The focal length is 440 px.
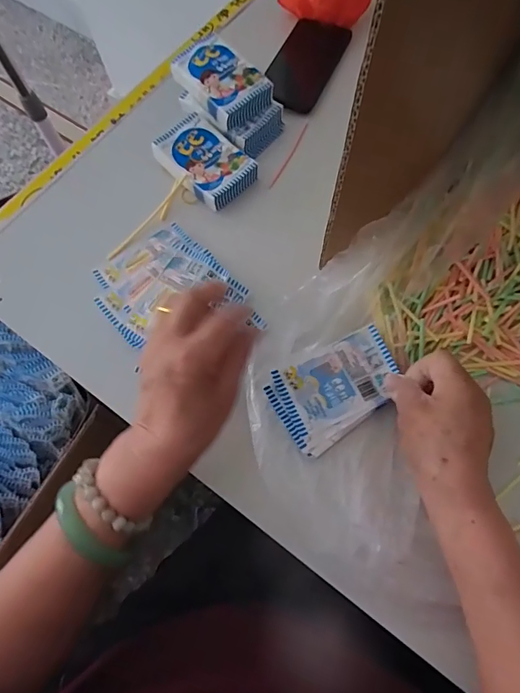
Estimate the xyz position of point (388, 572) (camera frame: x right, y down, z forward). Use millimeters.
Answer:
(97, 170, 329)

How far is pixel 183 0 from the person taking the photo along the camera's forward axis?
110.0 centimetres

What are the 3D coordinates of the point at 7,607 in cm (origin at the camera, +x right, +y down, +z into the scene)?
(-17.4, 18.0, 30.0)

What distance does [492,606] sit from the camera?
27.4 centimetres

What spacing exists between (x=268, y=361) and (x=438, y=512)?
190mm

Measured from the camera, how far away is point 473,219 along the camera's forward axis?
0.382 m

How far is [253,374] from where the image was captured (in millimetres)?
401

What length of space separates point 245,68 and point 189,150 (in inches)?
4.38

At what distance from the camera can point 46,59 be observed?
61.70 inches

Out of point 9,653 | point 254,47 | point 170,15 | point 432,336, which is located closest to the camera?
point 9,653

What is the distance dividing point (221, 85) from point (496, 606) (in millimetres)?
534

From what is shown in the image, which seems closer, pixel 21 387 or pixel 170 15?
pixel 21 387

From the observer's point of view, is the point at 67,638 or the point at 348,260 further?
the point at 348,260

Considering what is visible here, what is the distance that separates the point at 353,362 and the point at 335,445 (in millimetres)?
77

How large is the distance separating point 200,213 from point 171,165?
0.062 metres

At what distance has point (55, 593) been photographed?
12.24 inches

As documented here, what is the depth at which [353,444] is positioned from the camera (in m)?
0.381

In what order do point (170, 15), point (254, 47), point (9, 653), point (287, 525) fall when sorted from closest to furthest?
point (9, 653) → point (287, 525) → point (254, 47) → point (170, 15)

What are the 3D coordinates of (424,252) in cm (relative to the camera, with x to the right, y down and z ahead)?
(15.2, -8.6, 40.1)

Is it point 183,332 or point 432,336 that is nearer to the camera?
point 183,332

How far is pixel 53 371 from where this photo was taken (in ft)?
1.627

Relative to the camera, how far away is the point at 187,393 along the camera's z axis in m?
0.292

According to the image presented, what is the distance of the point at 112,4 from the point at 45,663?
1.289 metres
